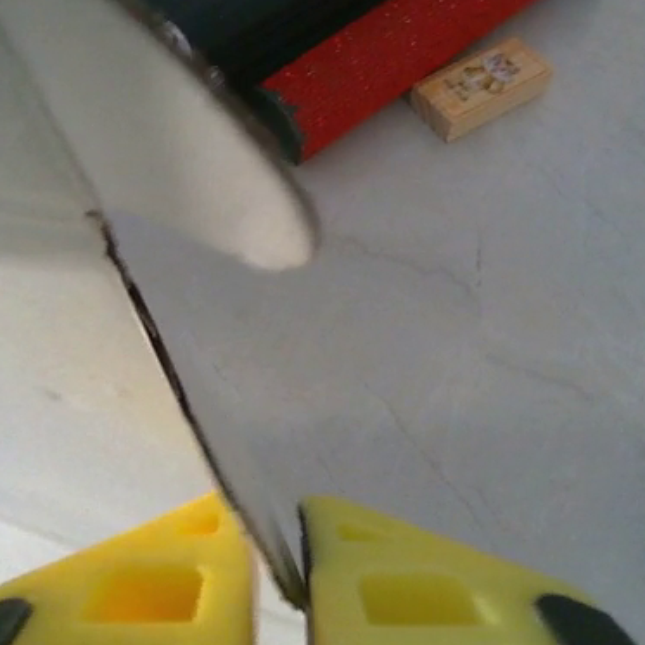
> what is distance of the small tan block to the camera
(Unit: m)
0.309
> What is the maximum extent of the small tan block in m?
0.064
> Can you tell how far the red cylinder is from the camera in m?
0.293
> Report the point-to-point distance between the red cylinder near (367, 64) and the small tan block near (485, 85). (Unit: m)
0.059
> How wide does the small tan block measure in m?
0.031
